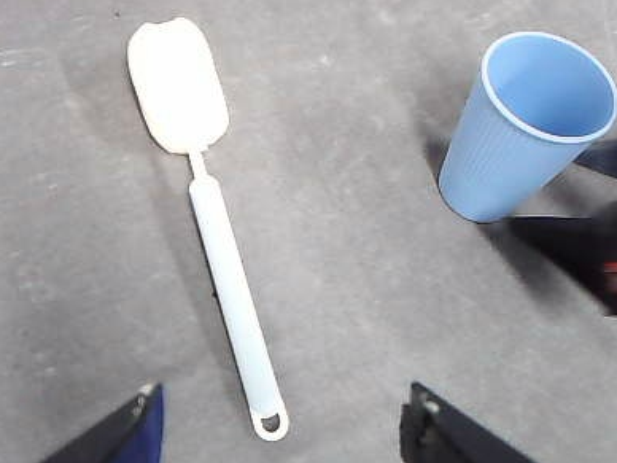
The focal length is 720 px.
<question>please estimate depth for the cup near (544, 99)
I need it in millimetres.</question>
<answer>About 457 mm.</answer>
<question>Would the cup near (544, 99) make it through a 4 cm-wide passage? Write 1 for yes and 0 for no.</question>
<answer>0</answer>
